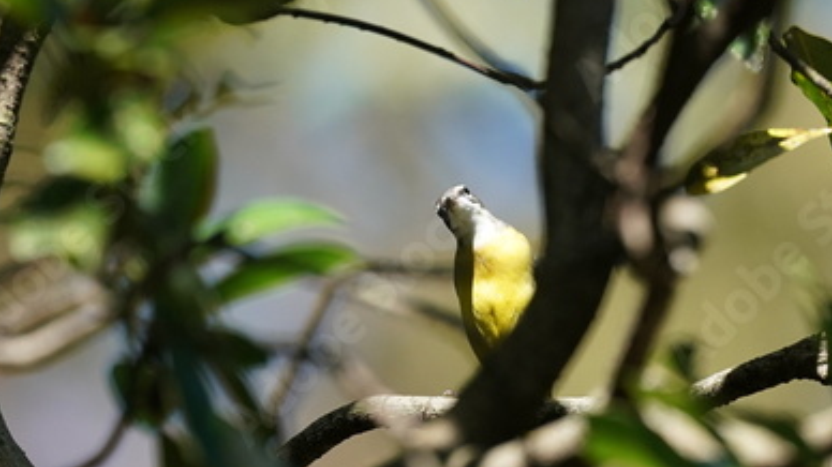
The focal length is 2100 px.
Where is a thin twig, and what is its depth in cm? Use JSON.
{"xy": [414, 43], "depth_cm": 96.2}
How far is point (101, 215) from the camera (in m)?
0.74
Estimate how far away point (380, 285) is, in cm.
81.9
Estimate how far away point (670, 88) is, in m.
0.70
